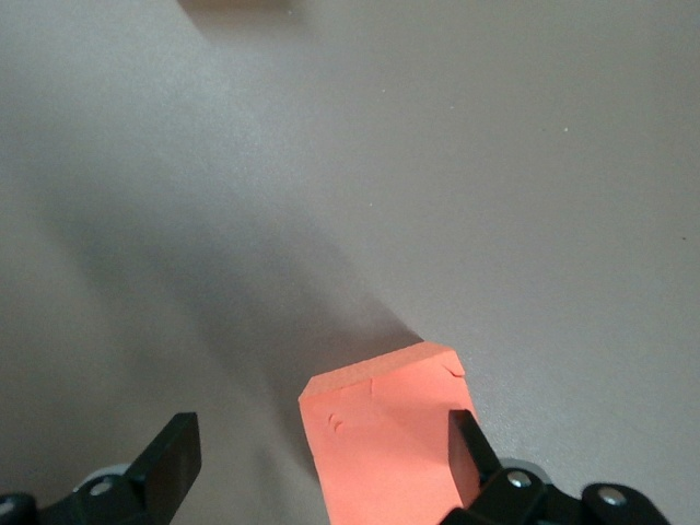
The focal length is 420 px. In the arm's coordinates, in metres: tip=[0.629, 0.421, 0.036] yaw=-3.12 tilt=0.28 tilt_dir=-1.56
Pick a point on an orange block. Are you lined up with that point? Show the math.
Orange block: pixel (375, 412)
Where the gripper would land: (324, 418)
Offset right in the image ≈ 0.019 m
Offset up in the image ≈ 0.005 m
Image right, in the arm's axes = (cos(yaw), sin(yaw)) = (cos(-3.12), sin(-3.12)) = (-1.000, -0.022)
Image up, in the arm's axes = (-sin(yaw), cos(yaw)) = (0.022, -1.000)
Move = offset right × image right + offset up × image up = 0.019 × (-1.000, -0.022) + 0.005 × (0.022, -1.000) = (-0.019, -0.005) m
Goal = tip + move = (0.629, 0.421) + (-0.019, -0.005) = (0.610, 0.416) m
Distance to move = √((-0.019)² + (-0.005)²) = 0.01965 m
Lined up (within 0.02 m)? 0.01965 < 0.02, so yes
